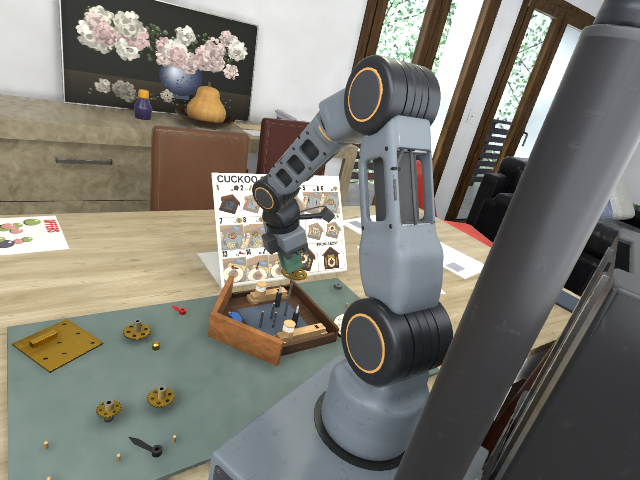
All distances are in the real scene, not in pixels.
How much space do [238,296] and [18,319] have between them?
447 millimetres

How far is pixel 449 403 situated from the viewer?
32.3 centimetres

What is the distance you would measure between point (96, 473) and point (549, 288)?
2.083ft

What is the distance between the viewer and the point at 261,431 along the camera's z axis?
0.58 metres

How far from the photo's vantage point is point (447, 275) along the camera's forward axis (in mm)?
1464

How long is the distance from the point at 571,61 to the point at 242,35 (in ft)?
7.31

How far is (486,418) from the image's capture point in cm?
31.8

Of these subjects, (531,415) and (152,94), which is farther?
(152,94)

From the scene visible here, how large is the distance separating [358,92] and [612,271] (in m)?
0.34

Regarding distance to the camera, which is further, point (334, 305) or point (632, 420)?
point (334, 305)

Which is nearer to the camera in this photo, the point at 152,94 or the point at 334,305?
the point at 334,305

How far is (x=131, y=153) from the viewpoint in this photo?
176.1cm

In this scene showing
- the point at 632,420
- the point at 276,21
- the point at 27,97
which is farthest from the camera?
the point at 276,21

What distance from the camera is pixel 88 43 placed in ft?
5.99

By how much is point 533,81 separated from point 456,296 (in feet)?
10.52

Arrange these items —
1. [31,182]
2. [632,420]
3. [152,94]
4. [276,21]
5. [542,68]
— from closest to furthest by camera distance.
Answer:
[632,420], [31,182], [152,94], [276,21], [542,68]

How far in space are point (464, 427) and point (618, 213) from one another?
4.53 meters

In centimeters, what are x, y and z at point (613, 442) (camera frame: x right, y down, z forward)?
(23.5, 16.2, 33.3)

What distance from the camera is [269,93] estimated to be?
2.43 metres

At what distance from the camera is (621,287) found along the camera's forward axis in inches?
12.15

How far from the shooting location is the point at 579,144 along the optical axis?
237 millimetres

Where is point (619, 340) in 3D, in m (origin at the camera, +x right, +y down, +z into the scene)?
(0.227, 0.076, 0.316)

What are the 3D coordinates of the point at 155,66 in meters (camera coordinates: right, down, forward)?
(-0.790, -0.833, 2.004)
